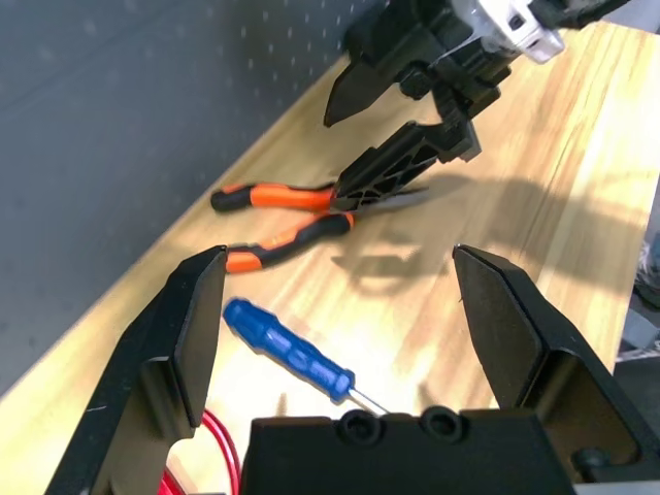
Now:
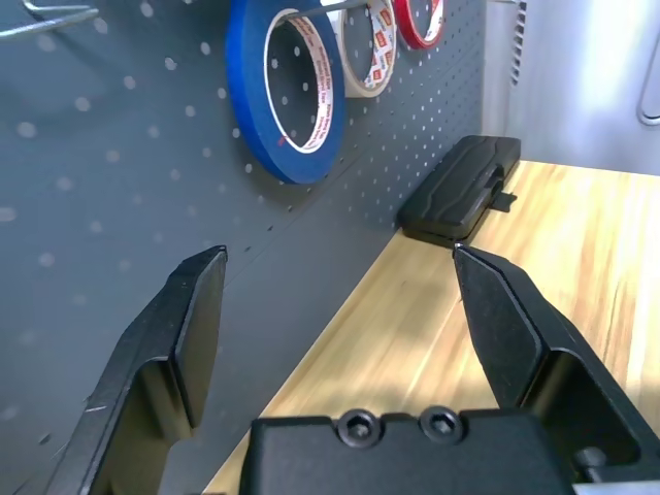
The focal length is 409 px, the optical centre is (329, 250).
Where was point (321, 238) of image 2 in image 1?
[243, 34]
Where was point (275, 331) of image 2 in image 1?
[181, 144]
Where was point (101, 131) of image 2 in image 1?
out of view
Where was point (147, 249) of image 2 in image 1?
out of view
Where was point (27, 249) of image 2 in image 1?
out of view
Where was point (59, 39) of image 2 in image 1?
out of view
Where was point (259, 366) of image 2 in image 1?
[160, 184]
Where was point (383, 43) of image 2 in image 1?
out of view
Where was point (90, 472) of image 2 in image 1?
on the gripper
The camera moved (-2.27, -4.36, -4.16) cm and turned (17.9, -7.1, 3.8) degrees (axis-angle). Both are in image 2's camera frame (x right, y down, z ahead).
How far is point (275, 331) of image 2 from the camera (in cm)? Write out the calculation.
Match in image 1: (181, 144)
Lens distortion: small
Without the rotation = (181, 144) rotated by (-17.9, 7.1, -3.8) degrees = (237, 283)
Disparity in y = 283 - 331 = -48 px
Pixels from centre = 283 - 250 = 33 px
Depth = (focal length * move down - pixels from centre * move ahead) / disparity = (409 * (-4.36) - 33 * (-4.16)) / (-48) = (-1783.24 - (-137.28)) / (-48) = -1645.96 / (-48) = 34.3 cm
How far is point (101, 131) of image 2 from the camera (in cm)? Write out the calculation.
Match in image 1: out of view, so can't triangulate
Estimated depth: about 18.9 cm
